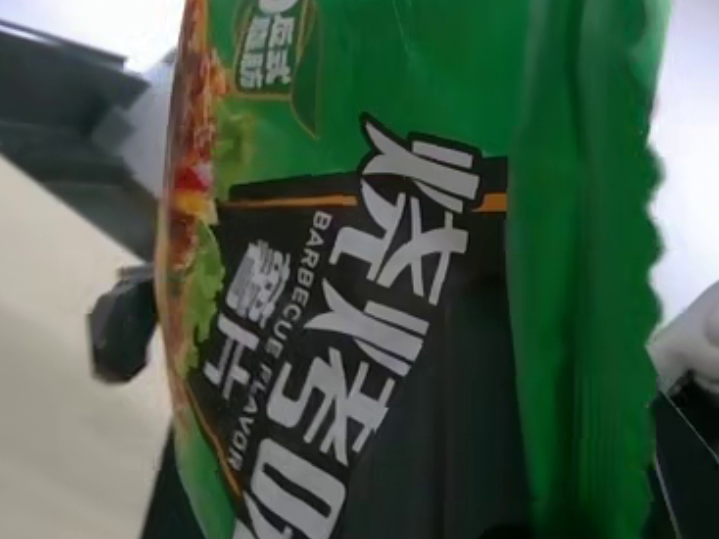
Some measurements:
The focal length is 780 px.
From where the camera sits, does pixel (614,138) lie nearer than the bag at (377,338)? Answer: Yes.
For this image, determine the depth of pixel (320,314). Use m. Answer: 0.121 m.
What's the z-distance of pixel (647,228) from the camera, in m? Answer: I'd say 0.062 m.
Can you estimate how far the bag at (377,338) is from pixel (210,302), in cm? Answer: About 5.3 cm.
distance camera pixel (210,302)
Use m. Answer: Close to 0.151 m.
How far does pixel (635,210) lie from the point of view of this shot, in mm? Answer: That's 62 mm.
